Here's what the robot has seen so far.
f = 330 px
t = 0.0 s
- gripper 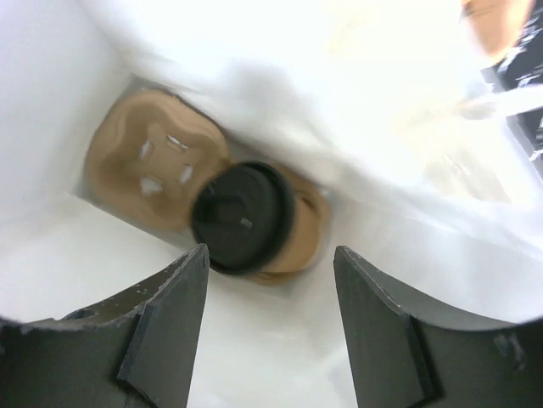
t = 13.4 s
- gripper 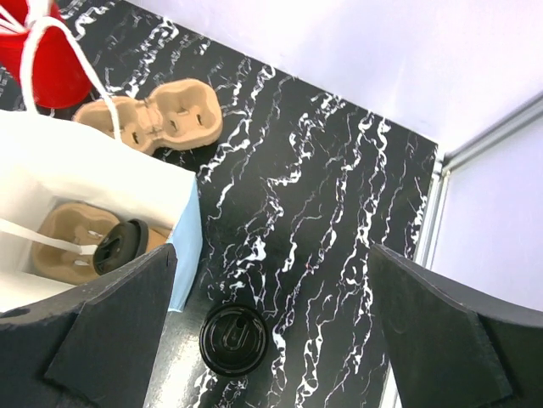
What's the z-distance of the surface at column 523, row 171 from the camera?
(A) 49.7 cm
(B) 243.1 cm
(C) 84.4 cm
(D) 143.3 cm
A
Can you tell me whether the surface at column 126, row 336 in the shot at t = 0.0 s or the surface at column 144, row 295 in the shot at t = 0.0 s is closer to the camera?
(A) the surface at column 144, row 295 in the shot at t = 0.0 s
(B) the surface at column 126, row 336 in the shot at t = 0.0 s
B
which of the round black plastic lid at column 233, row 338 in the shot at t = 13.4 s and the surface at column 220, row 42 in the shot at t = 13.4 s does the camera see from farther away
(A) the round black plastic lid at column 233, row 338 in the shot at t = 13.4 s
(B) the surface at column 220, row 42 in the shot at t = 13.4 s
B
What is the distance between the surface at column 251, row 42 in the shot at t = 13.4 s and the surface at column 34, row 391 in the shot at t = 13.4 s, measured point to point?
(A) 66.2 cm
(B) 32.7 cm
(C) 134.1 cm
A
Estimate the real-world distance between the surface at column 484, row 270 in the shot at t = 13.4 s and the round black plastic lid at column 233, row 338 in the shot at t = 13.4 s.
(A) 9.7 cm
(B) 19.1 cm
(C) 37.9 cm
C
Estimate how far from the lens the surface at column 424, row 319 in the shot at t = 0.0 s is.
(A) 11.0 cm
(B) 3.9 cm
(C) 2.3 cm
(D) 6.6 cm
D
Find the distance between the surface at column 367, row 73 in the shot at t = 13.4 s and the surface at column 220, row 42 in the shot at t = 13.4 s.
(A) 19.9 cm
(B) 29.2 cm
B
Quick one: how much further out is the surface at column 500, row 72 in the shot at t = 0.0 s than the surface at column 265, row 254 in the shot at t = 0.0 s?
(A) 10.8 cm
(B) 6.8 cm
A
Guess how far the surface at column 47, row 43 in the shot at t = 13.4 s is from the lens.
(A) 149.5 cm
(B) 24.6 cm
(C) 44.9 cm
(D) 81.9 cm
C
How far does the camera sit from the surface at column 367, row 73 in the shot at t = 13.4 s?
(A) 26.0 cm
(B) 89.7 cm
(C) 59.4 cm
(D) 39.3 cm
C
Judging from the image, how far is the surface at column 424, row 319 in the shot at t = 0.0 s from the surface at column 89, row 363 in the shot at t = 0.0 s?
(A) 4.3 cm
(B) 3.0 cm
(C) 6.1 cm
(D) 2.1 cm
C
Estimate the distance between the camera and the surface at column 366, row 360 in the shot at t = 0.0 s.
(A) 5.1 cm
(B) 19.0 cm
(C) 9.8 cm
C
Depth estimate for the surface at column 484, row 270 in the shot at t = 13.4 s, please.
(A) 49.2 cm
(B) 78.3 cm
A
